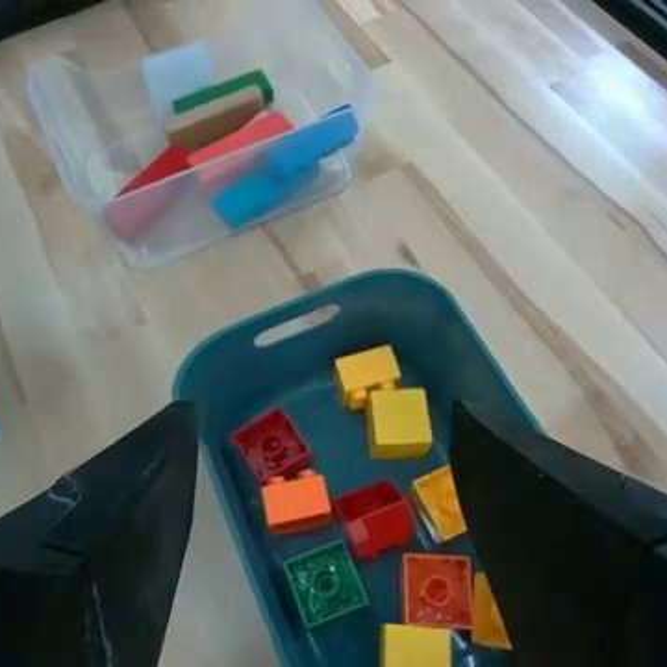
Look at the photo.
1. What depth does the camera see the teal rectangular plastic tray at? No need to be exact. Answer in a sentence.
Measured from the camera, the teal rectangular plastic tray is 0.32 m away.
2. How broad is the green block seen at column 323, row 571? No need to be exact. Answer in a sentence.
In reality, the green block seen at column 323, row 571 is 0.03 m wide.
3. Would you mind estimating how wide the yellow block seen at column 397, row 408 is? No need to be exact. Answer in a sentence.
The width across the yellow block seen at column 397, row 408 works out to 0.03 m.
